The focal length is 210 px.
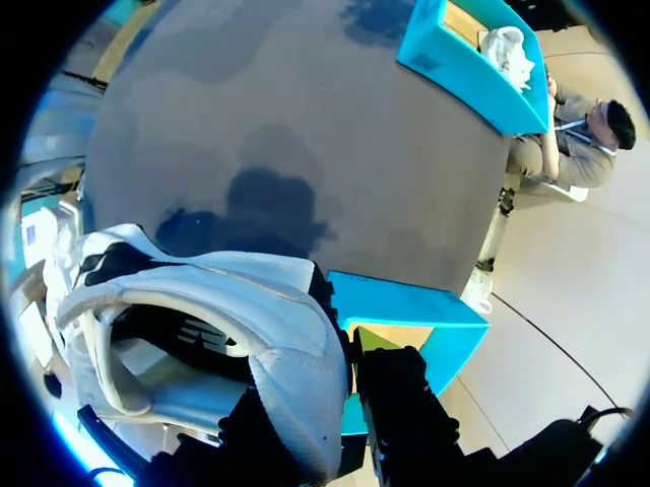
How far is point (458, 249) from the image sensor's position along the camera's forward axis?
41.2 centimetres

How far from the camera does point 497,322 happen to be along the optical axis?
3.982 ft

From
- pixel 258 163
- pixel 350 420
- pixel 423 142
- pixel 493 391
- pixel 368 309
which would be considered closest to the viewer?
pixel 368 309

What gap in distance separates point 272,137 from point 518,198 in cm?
173.2

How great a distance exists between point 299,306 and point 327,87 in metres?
0.336

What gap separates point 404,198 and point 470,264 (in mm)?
244

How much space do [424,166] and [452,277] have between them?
253 mm

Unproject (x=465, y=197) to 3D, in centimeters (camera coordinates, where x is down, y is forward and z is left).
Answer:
(-10.7, 37.5, -25.8)

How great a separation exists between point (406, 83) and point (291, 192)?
28.5 centimetres

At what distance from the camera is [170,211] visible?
0.926 feet

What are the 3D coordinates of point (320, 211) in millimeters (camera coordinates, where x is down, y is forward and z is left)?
(-61, 336, 30)

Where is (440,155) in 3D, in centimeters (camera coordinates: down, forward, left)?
(-17.4, 33.8, -18.6)

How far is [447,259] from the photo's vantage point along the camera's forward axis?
0.414 meters

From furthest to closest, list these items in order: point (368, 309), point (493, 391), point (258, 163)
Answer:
point (493, 391) > point (258, 163) > point (368, 309)

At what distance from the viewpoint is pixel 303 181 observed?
1.034 ft

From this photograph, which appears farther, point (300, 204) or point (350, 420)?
point (350, 420)

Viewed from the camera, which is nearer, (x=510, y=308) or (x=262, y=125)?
(x=262, y=125)

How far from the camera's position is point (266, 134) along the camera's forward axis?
27.9cm

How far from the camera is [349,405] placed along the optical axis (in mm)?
465

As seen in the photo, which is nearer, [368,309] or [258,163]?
[368,309]

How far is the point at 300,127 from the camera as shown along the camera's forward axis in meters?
0.285

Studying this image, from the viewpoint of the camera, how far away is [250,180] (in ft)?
0.979

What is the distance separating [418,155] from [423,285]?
0.260 metres
